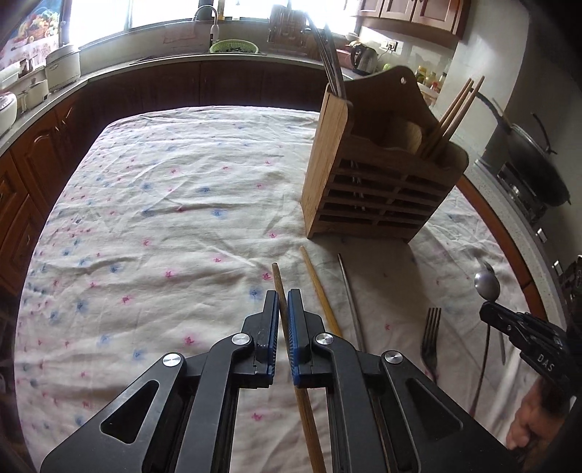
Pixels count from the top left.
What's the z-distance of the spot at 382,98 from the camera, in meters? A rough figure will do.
0.17 m.
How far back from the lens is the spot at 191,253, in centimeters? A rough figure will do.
19 cm.
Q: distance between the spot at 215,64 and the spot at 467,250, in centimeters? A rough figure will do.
129 cm.
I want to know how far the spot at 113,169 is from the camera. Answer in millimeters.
250 mm.
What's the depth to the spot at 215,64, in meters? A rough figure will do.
0.89 m.
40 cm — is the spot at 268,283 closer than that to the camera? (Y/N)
Y.
